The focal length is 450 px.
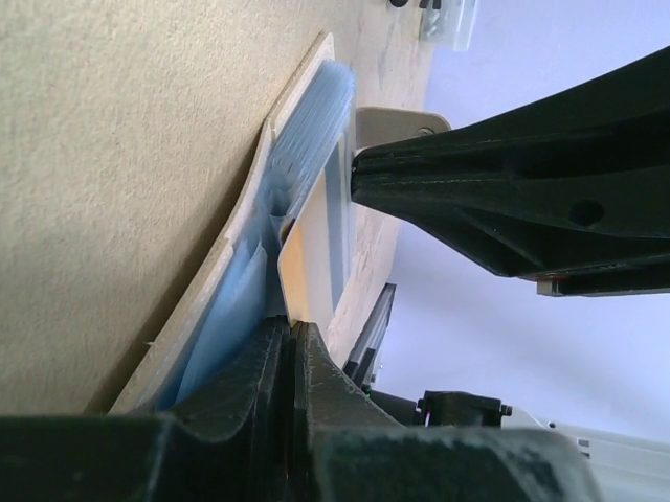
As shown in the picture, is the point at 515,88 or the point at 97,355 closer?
the point at 97,355

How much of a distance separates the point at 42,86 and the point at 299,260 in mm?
98

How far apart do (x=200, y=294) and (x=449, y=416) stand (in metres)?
0.397

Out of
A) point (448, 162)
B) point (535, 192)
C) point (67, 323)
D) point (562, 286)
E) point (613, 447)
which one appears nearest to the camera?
point (67, 323)

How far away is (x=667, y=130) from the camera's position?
13.7 centimetres

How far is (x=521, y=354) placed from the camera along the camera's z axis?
27.88 inches

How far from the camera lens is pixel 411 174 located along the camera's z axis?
0.167 metres

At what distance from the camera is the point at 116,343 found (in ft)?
0.281

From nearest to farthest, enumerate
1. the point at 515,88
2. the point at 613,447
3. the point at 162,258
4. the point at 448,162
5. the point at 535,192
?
the point at 162,258 < the point at 535,192 < the point at 448,162 < the point at 613,447 < the point at 515,88

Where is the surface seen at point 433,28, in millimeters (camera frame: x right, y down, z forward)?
(91, -205, 420)

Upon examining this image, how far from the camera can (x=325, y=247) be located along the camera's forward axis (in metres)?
0.170

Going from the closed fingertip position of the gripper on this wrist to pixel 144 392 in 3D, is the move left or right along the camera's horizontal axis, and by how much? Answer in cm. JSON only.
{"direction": "left", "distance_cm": 2.2}

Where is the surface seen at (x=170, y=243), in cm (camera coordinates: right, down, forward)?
(-3.6, -0.2, 9.6)

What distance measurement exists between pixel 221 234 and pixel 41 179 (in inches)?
1.89

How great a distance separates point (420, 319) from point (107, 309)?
69.2 cm

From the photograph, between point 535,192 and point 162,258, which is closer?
point 162,258

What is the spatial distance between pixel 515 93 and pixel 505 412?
0.424 meters

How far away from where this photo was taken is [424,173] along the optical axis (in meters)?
0.166

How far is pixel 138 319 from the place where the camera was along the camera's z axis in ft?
0.299

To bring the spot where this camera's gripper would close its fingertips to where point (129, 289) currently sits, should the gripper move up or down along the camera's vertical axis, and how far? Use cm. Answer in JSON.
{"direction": "up", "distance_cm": 1.8}

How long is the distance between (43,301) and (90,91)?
33 millimetres

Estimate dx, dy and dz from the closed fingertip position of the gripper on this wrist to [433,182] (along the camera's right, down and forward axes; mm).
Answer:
(49, -49, 12)

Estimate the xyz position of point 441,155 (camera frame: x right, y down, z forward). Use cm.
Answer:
(3.7, -3.4, 16.1)

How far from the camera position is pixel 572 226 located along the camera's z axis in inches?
5.40

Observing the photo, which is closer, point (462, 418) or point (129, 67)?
point (129, 67)

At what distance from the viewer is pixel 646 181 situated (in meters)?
0.125

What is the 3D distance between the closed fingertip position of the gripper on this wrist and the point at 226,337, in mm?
37
